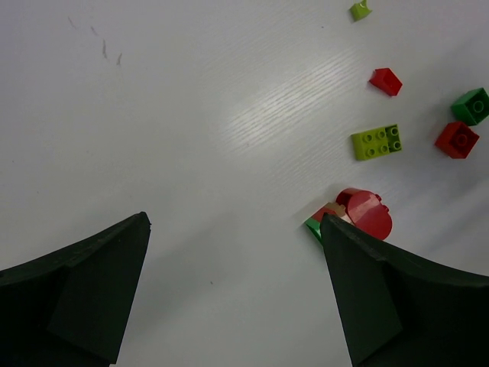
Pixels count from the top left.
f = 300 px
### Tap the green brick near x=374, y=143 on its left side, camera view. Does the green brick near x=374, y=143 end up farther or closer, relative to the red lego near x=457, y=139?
Closer.

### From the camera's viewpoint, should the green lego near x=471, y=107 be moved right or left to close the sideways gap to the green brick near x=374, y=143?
Left.

